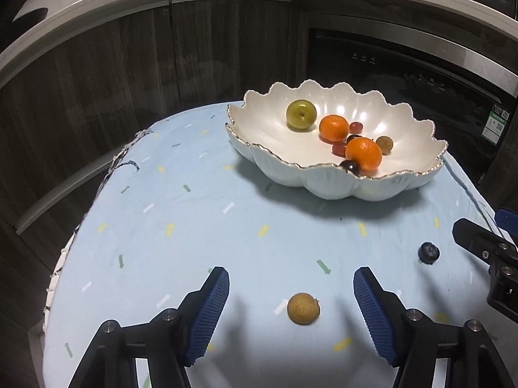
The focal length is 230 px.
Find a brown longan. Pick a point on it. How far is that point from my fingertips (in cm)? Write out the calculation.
Where the fingertips would meet: at (289, 270), depth ≈ 13.1 cm
Brown longan: at (303, 308), depth ≈ 14.3 cm
Forward = object depth - fingertip depth = 14.3 - 13.1 = 1.2 cm
Right of the fingertips ≈ 0.9 cm
Down from the fingertips ≈ 3.1 cm
Distance = sqrt(forward^2 + right^2 + down^2) = sqrt(1.2^2 + 0.9^2 + 3.1^2) = 3.4 cm
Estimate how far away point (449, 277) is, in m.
0.174
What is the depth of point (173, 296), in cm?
15.8
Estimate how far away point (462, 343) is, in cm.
5.5
